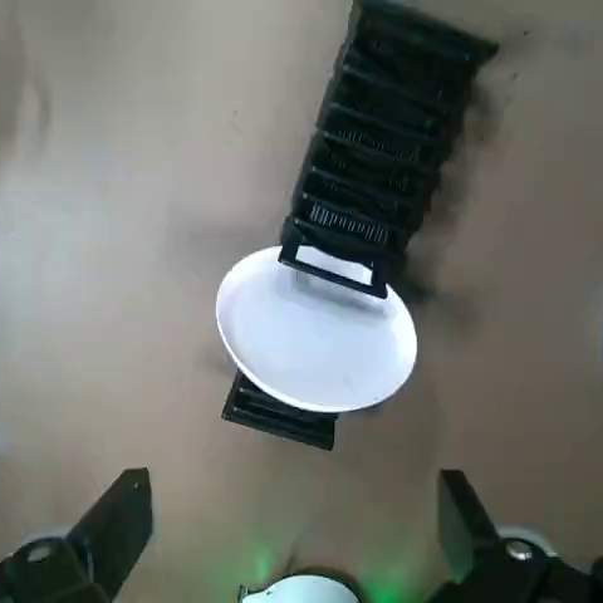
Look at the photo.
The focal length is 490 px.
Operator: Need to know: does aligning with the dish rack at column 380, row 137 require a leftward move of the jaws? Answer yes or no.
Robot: No.
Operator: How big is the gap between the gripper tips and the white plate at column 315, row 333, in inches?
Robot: About 11.8 in.
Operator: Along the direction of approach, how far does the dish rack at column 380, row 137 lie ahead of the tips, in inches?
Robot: About 11.9 in.
